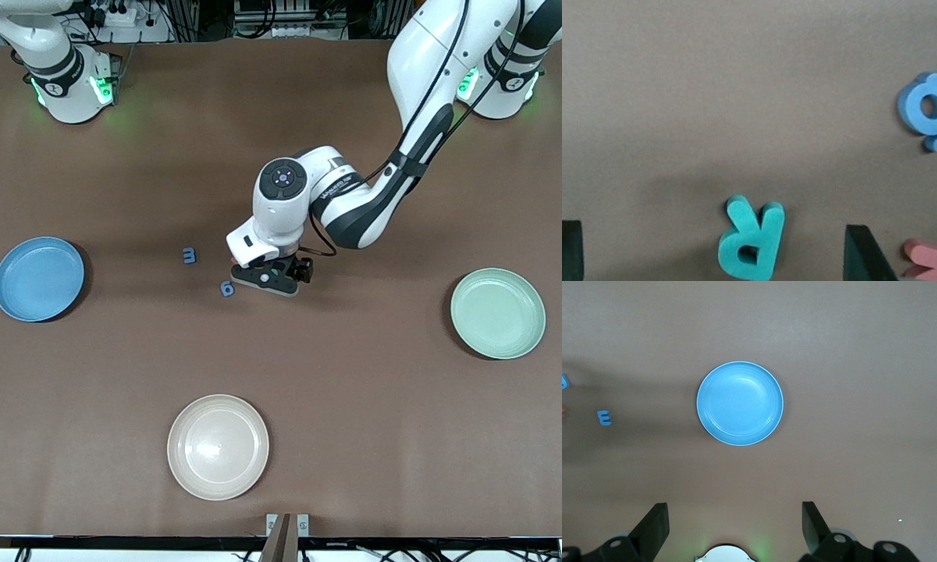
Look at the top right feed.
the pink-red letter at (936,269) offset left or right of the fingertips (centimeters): right: 10
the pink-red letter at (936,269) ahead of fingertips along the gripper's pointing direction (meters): 0.03
